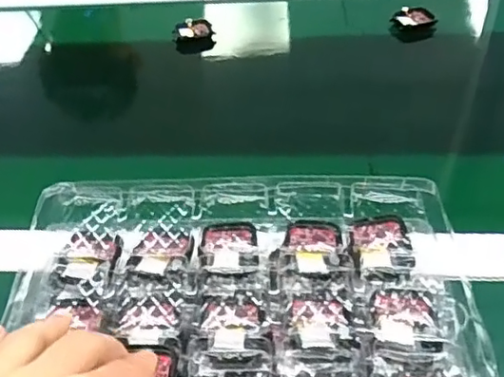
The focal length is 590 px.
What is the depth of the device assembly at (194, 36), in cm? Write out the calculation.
Endpoints: (172, 33), (215, 33)
Actual span ≈ 5.3 cm
Span in the image = 215 - 172 = 43 px
Distance from the camera = focal length · actual span / span in the image = 590 · 5.3 / 43 = 72.7 cm
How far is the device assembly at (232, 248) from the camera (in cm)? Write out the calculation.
Endpoints: (199, 247), (257, 247)
Actual span ≈ 3.8 cm
Span in the image = 257 - 199 = 58 px
Distance from the camera = focal length · actual span / span in the image = 590 · 3.8 / 58 = 38.7 cm
